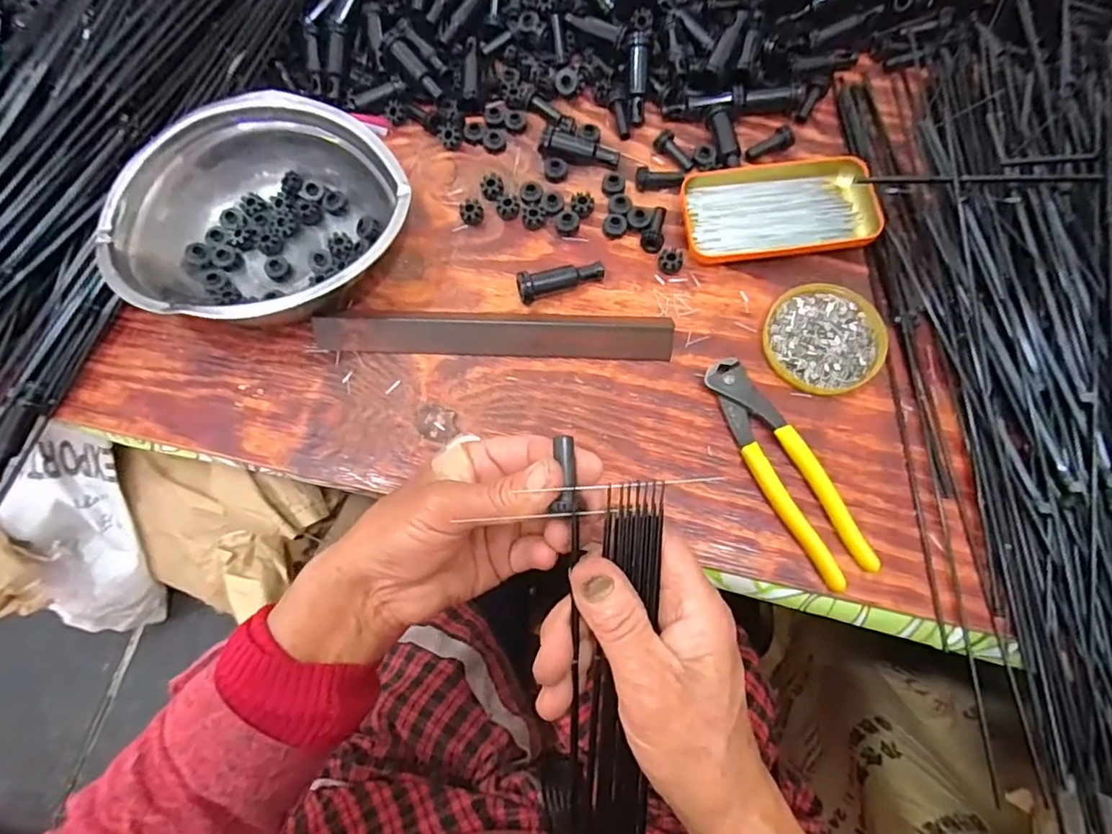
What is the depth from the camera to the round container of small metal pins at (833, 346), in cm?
41.0
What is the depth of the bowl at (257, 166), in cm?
43.2
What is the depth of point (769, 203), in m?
0.44
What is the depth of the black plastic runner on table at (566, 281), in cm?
43.4
